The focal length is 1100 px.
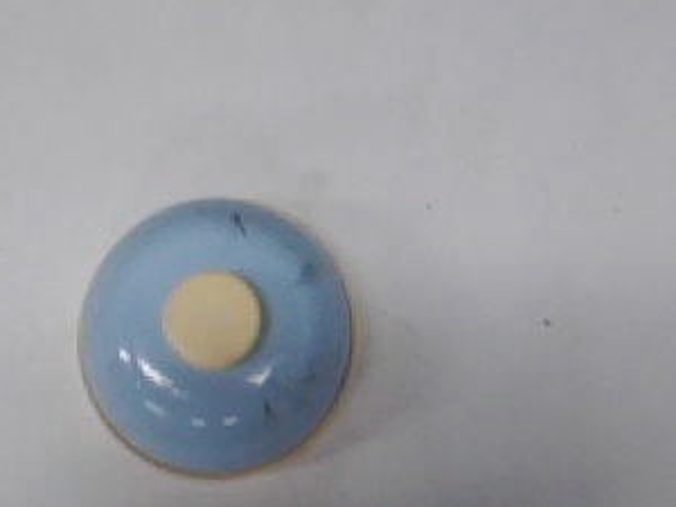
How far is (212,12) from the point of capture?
11.26 inches

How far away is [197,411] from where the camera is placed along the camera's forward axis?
23.0cm

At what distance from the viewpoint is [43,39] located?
0.922 feet

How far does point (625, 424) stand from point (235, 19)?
0.465 feet

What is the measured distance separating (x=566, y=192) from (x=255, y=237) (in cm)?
8.9

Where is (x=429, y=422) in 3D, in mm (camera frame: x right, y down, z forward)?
(22, 41, 269)

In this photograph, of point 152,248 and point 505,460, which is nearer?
point 152,248

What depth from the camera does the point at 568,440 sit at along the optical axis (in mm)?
270

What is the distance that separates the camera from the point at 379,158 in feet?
0.922

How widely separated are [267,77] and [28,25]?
2.46 inches

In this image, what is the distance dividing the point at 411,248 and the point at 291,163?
3.7 cm

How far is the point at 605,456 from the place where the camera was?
0.269 m

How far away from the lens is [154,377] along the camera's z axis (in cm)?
22.9

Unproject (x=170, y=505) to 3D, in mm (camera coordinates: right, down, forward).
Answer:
(-39, 58, 260)

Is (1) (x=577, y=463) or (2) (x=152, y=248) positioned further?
(1) (x=577, y=463)

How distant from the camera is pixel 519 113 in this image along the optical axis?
285 millimetres

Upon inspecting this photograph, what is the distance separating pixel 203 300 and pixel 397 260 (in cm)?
6.5

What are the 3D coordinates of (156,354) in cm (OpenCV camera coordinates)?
(-3.7, 2.1, 22.8)

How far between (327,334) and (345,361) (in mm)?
11

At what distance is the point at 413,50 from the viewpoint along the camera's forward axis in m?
0.287
